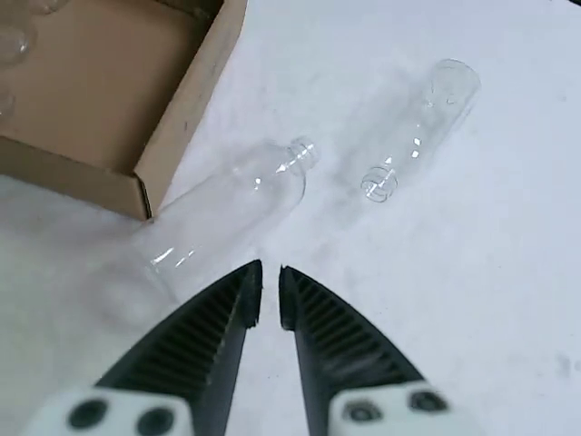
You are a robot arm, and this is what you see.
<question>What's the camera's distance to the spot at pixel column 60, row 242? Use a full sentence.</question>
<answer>Measured from the camera, the spot at pixel column 60, row 242 is 20.8 centimetres away.</answer>
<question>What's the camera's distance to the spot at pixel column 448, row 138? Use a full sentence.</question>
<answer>Measured from the camera, the spot at pixel column 448, row 138 is 29.8 centimetres away.</answer>
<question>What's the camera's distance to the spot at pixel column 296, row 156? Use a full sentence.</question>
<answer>Measured from the camera, the spot at pixel column 296, row 156 is 26.3 centimetres away.</answer>
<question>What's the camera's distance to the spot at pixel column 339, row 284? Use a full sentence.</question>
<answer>Measured from the camera, the spot at pixel column 339, row 284 is 23.6 centimetres away.</answer>
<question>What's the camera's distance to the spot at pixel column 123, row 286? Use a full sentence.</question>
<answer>Measured from the camera, the spot at pixel column 123, row 286 is 20.7 centimetres away.</answer>
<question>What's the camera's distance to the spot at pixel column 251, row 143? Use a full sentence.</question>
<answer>Measured from the camera, the spot at pixel column 251, row 143 is 25.9 centimetres away.</answer>
